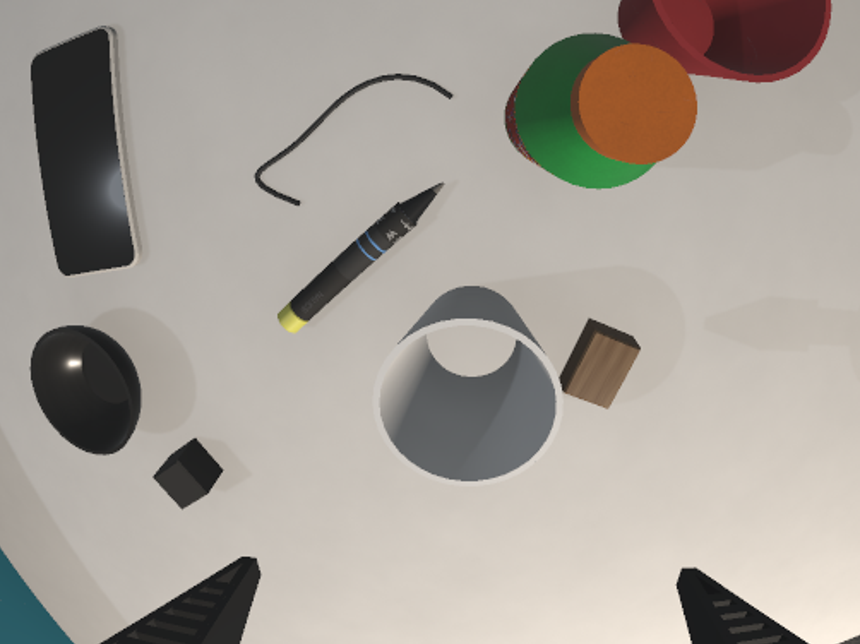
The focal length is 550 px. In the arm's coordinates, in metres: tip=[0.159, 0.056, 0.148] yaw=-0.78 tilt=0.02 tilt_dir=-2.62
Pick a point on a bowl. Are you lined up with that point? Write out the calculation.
Bowl: at (86, 387)
Spot straight below the gripper: (476, 319)
Error right in the image ≈ -0.281 m
Error up in the image ≈ -0.057 m
Image right, in the arm's axes = (cos(yaw), sin(yaw)) = (cos(-0.78), sin(-0.78)) = (0.711, -0.703)
Image up, in the arm's axes = (-sin(yaw), cos(yaw)) = (0.703, 0.711)
Move = error right * image right + error up * image up = -0.281 * (0.711, -0.703) + (-0.057) * (0.703, 0.711) = (-0.240, 0.157) m
Goal = tip + move = (0.159, 0.056) + (-0.240, 0.157) = (-0.081, 0.213) m
Distance to move = sqrt((-0.240)^2 + 0.157^2) = 0.287 m
Lined up (within 0.02 m)? 0.287 >= 0.02, so no
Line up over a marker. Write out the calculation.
Marker: at (355, 259)
Spot straight below the gripper: (476, 319)
Error right in the image ≈ -0.066 m
Error up in the image ≈ 0.036 m
Image right, in the arm's axes = (cos(yaw), sin(yaw)) = (cos(-0.78), sin(-0.78)) = (0.711, -0.703)
Image up, in the arm's axes = (-sin(yaw), cos(yaw)) = (0.703, 0.711)
Move = error right * image right + error up * image up = -0.066 * (0.711, -0.703) + 0.036 * (0.703, 0.711) = (-0.022, 0.072) m
Goal = tip + move = (0.159, 0.056) + (-0.022, 0.072) = (0.137, 0.128) m
Distance to move = sqrt((-0.022)^2 + 0.072^2) = 0.075 m
Lined up before the move (within 0.02 m)? 0.075 >= 0.02, so no
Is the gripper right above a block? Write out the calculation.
Block: at (598, 363)
Spot straight below the gripper: (476, 319)
Error right in the image ≈ 0.068 m
Error up in the image ≈ -0.017 m
Image right, in the arm's axes = (cos(yaw), sin(yaw)) = (cos(-0.78), sin(-0.78)) = (0.711, -0.703)
Image up, in the arm's axes = (-sin(yaw), cos(yaw)) = (0.703, 0.711)
Move = error right * image right + error up * image up = 0.068 * (0.711, -0.703) + (-0.017) * (0.703, 0.711) = (0.036, -0.060) m
Goal = tip + move = (0.159, 0.056) + (0.036, -0.060) = (0.195, -0.004) m
Distance to move = sqrt(0.036^2 + (-0.060)^2) = 0.070 m
Lined up (within 0.02 m)? 0.070 >= 0.02, so no
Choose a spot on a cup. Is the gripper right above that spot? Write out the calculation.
Cup: at (468, 393)
Spot straight below the gripper: (476, 319)
Error right in the image ≈ -0.003 m
Error up in the image ≈ -0.038 m
Image right, in the arm's axes = (cos(yaw), sin(yaw)) = (cos(-0.78), sin(-0.78)) = (0.711, -0.703)
Image up, in the arm's axes = (-sin(yaw), cos(yaw)) = (0.703, 0.711)
Move = error right * image right + error up * image up = -0.003 * (0.711, -0.703) + (-0.038) * (0.703, 0.711) = (-0.029, -0.025) m
Goal = tip + move = (0.159, 0.056) + (-0.029, -0.025) = (0.130, 0.031) m
Distance to move = sqrt((-0.029)^2 + (-0.025)^2) = 0.038 m
Lined up (within 0.02 m)? 0.038 >= 0.02, so no
